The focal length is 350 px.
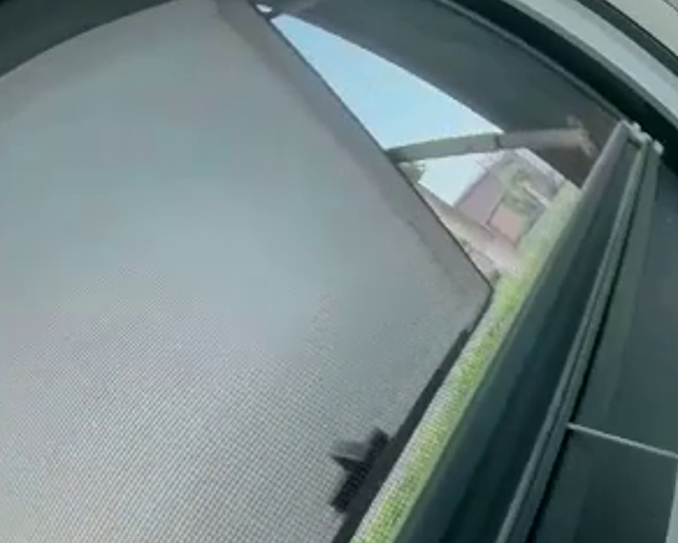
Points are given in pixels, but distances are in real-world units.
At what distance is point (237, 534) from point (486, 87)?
2.026ft

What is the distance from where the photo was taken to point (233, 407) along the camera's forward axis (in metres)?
0.413

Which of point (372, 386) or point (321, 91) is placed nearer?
point (372, 386)

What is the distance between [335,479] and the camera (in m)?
0.406

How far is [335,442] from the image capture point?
1.407 feet

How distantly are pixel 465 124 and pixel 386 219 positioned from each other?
193mm

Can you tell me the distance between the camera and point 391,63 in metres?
0.529

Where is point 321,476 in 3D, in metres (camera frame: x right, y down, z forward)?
(-0.038, 0.246, 0.404)

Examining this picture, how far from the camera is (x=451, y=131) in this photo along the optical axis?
1.687 ft

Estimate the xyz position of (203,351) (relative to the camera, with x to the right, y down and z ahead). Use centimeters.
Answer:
(-16.0, 8.4, 42.8)

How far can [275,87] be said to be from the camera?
0.618 metres

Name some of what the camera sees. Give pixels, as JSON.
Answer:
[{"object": "rail", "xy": [560, 351]}]

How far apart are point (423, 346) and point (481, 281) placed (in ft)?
0.551

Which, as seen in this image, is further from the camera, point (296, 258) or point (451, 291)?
point (451, 291)

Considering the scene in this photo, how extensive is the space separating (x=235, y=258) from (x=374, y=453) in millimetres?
306

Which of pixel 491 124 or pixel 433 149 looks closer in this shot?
pixel 491 124

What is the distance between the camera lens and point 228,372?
0.428 m

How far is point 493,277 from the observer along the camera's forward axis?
595mm
